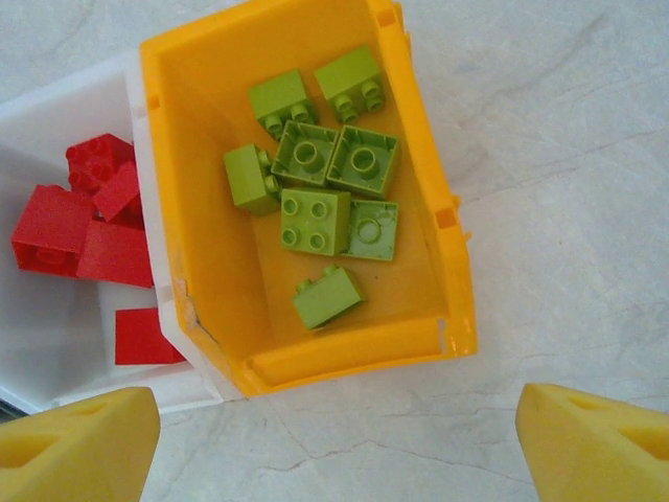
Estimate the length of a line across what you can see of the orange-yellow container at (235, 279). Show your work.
True size ≈ 12.0 cm
Edge pixels: (163, 214), (439, 162)
Apparent size = √((439 − 163)² + (214 − 162)²) = 281 px
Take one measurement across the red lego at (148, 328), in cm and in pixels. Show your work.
True size ≈ 3.0 cm
Edge pixels: (148, 309), (150, 363)
Apparent size = √((150 − 148)² + (363 − 309)²) = 54 px
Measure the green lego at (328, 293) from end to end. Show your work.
True size ≈ 3.3 cm
Edge pixels: (298, 311), (355, 278)
Apparent size = √((355 − 298)² + (311 − 278)²) = 66 px
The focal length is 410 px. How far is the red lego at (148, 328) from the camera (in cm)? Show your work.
Depth = focal length × true size ÷ apparent size = 410 × 3.0 ÷ 54 = 22.8 cm
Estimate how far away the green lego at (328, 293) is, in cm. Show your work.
Depth = focal length × true size ÷ apparent size = 410 × 3.3 ÷ 66 = 20.5 cm
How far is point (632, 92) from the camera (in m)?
0.214
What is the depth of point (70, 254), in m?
0.229
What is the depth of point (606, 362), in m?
0.203
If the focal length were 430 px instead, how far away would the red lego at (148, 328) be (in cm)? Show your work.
Depth = focal length × true size ÷ apparent size = 430 × 3.0 ÷ 54 = 23.9 cm
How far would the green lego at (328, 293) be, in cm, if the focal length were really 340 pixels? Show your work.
Depth = focal length × true size ÷ apparent size = 340 × 3.3 ÷ 66 = 17.0 cm
